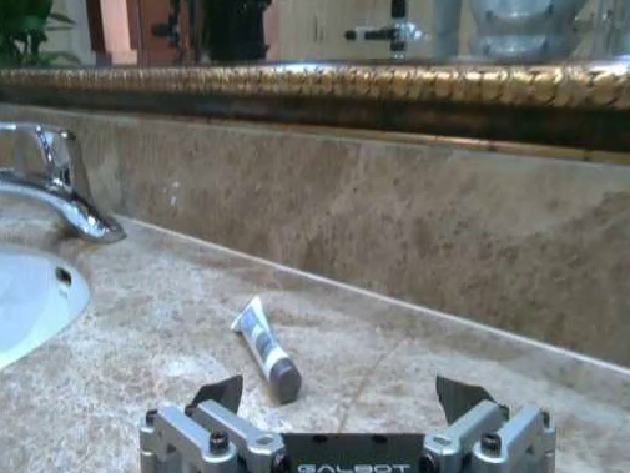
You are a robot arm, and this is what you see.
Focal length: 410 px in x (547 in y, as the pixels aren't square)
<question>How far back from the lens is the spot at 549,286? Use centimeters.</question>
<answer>approx. 33.7cm</answer>
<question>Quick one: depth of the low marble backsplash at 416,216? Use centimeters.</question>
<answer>approx. 39.7cm</answer>
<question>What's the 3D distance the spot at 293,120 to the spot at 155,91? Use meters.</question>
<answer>approx. 0.244m</answer>
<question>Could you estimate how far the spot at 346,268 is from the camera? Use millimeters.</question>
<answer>approx. 450mm</answer>
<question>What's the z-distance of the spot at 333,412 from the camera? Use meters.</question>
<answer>approx. 0.290m</answer>
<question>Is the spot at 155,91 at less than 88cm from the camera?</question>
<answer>yes</answer>
